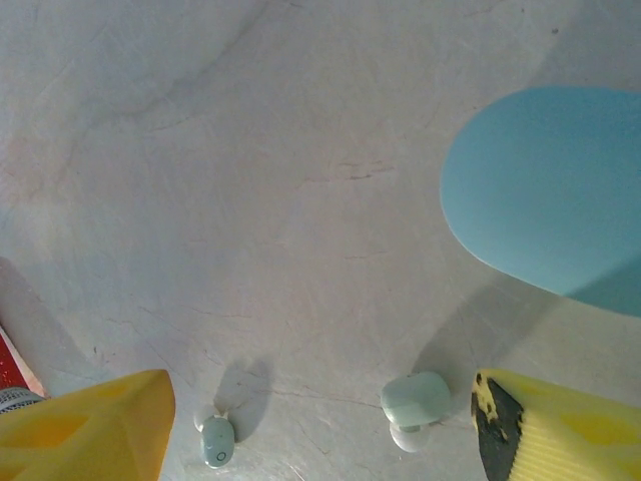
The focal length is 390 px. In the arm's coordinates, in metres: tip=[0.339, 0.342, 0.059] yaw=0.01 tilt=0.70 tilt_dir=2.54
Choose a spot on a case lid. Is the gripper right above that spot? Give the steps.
Case lid: at (546, 190)
Spot straight below the gripper: (400, 338)
Offset right in the picture ≈ 0.043 m
Offset up in the picture ≈ 0.046 m
Picture right, in the arm's axes = (cos(yaw), sin(yaw)) = (cos(0.01), sin(0.01)) = (1.000, 0.010)
Picture up, in the arm's axes = (-sin(yaw), cos(yaw)) = (-0.010, 1.000)
Move = offset right · picture right + offset up · picture up = 0.043 · (1.000, 0.010) + 0.046 · (-0.010, 1.000) = (0.043, 0.046) m
Goal = tip + move = (0.339, 0.342) + (0.043, 0.046) = (0.382, 0.388) m
Distance to move = √(0.043² + 0.046²) = 0.063 m
Lined up (within 0.02 m)? 0.063 ≥ 0.02, so no
